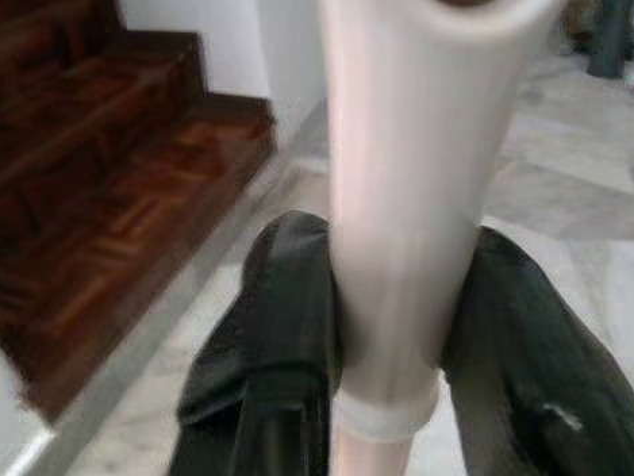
Which is the closer of the two, the point at x=20, y=367 or the point at x=423, y=348?
Answer:
the point at x=423, y=348
Estimate how far the point at x=475, y=123 lies from the point at x=423, y=348 in the physical scene. (Unit: inches)
Answer:
1.5in
I'm checking: the point at x=461, y=145 further than 3.2in from the camera?
Answer:
nope
Let me know the depth of the point at x=395, y=322. (Unit: inches)
Answer:
3.2in
How far is the point at x=461, y=145 away from the point at x=27, y=457? (Unit: inches)
Answer:
37.0in
i need the depth for the point at x=176, y=340
(Unit: inches)
Answer:
43.1in
For this image, determine the depth of the point at x=475, y=123. (Unit: inches)
Answer:
2.4in
